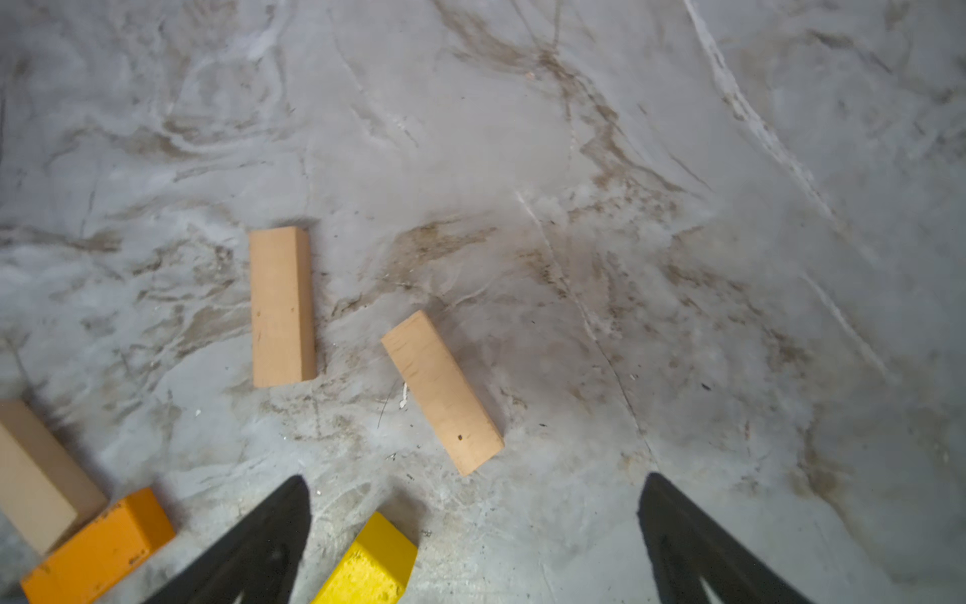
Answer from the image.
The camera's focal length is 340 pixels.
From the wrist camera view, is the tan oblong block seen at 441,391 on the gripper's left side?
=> Yes
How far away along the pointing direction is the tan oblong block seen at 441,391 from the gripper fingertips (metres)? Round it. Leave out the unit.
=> 0.07
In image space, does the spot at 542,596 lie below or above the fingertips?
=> Below
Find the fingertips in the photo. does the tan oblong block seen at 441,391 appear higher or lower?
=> Higher
